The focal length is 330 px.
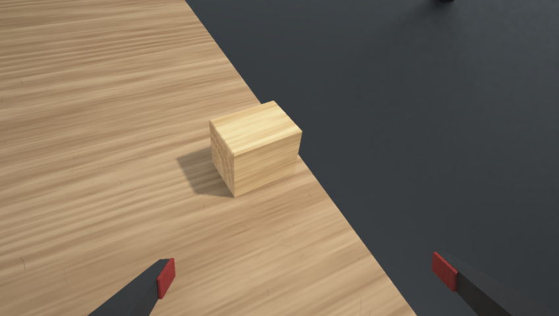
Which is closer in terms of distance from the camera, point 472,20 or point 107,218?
point 107,218

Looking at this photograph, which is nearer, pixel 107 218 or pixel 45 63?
pixel 107 218

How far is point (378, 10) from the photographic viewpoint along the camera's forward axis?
7.663 ft

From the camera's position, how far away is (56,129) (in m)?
0.28

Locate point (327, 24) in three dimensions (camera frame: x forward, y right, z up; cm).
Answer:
(210.9, 31.2, 85.9)

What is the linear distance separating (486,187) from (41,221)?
141.1 centimetres

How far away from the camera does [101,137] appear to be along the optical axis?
281mm

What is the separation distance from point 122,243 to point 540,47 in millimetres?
2778

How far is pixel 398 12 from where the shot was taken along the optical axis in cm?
235.3

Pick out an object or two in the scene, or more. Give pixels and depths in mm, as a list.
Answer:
- block [254, 147]: 224 mm

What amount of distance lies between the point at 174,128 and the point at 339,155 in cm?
106.6

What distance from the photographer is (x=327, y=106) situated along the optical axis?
1.52 metres

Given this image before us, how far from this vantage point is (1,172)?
248 mm

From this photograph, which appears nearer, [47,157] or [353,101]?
[47,157]

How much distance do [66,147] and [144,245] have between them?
12.1cm

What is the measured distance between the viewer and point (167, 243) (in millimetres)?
221

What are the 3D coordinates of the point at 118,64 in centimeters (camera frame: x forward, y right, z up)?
(35.8, -17.6, 10.3)

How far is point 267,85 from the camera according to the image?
1.59 meters
